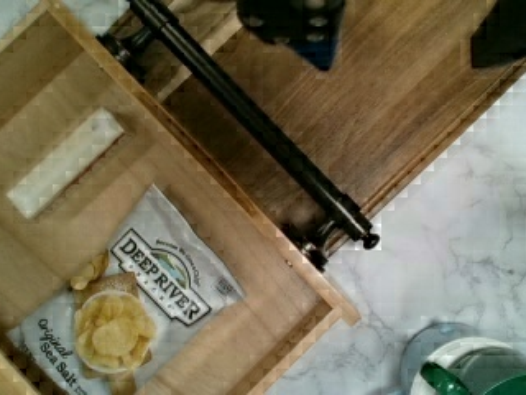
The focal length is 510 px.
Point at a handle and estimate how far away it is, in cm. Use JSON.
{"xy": [252, 124], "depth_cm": 42.1}
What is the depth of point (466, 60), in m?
0.491
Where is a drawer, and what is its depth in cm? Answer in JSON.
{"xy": [4, 106], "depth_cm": 45.2}
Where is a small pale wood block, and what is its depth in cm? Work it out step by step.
Position in the image: (66, 162)
Edges: (16, 209), (114, 116)
Size in pixels = √((114 - 16)² + (209 - 116)²) = 135 px
Real size ≈ 11.7 cm
Depth = focal length × real size / size in pixels = 510 × 11.7 / 135 = 44.2 cm
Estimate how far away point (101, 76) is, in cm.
47.8
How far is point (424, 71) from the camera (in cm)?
49.2
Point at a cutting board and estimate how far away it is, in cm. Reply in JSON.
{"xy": [392, 106], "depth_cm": 49.1}
